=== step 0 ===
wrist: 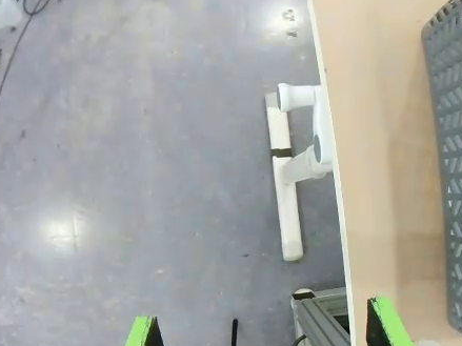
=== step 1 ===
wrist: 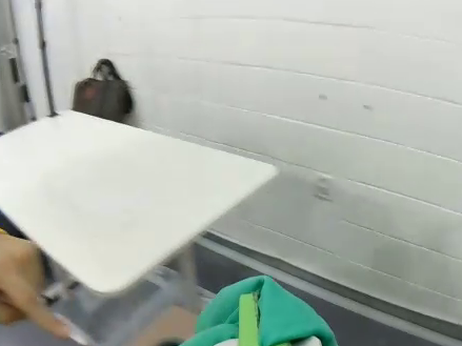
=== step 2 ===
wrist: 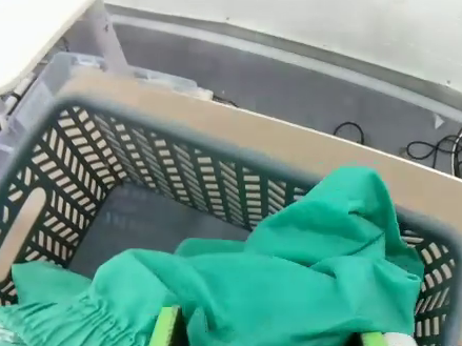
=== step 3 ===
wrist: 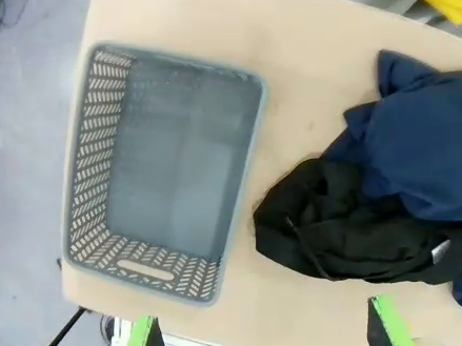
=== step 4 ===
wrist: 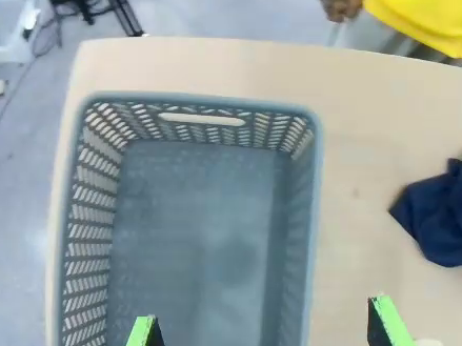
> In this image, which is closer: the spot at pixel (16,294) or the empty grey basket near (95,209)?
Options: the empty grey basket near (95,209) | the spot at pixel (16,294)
the empty grey basket near (95,209)
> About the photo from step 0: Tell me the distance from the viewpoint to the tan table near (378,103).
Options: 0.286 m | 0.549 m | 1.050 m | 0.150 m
0.286 m
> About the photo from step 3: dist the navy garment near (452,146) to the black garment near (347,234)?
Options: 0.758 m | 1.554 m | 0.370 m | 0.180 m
0.180 m
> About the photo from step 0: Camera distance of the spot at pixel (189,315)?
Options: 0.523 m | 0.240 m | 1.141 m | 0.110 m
1.141 m
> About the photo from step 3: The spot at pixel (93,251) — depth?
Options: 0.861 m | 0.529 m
0.529 m
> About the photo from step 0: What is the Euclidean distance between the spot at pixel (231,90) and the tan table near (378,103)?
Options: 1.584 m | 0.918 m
0.918 m
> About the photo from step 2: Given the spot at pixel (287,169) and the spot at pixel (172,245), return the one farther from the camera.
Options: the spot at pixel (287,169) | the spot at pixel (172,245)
the spot at pixel (172,245)
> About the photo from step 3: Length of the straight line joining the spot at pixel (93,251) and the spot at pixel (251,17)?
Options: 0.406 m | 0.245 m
0.406 m
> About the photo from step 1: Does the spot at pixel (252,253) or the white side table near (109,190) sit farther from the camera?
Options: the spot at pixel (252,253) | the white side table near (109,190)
the spot at pixel (252,253)
